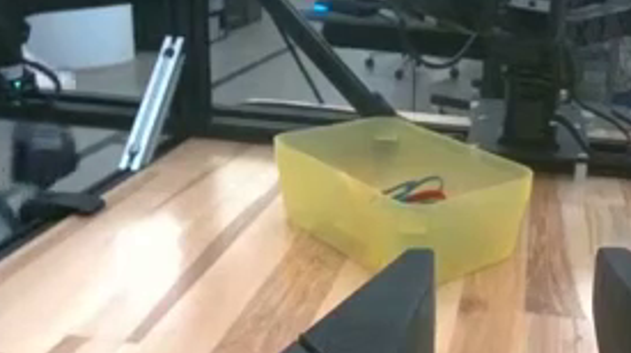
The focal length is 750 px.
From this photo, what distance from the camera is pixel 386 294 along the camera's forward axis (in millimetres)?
89

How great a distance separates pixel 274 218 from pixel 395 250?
14.9 centimetres

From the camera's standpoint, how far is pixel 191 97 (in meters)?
0.819

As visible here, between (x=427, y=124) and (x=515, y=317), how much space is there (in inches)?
16.46

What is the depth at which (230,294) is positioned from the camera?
0.512 m

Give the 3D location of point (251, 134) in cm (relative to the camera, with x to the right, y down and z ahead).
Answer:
(-6.4, -4.6, 81.7)

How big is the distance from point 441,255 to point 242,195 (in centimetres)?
23.0

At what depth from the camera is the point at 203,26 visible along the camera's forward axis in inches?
31.19

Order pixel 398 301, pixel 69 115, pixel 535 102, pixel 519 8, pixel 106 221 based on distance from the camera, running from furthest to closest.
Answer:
pixel 69 115, pixel 535 102, pixel 106 221, pixel 519 8, pixel 398 301

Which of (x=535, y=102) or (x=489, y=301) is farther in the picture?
(x=535, y=102)

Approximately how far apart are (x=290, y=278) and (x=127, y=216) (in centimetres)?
17.0

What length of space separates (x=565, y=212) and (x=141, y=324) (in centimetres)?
36.6

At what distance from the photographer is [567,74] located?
2.308ft

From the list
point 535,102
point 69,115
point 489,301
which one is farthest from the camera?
point 69,115

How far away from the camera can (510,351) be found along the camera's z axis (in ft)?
1.434

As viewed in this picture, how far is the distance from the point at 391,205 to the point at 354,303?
0.410 metres

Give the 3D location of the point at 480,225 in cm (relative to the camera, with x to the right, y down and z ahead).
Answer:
(11.6, 3.5, 51.3)

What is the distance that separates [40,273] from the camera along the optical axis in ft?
1.773

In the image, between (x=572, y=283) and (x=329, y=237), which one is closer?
(x=572, y=283)

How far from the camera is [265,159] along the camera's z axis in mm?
772

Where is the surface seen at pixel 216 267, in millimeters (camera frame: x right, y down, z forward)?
(-66, 63, 548)

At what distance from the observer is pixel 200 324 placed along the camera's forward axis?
47.6cm
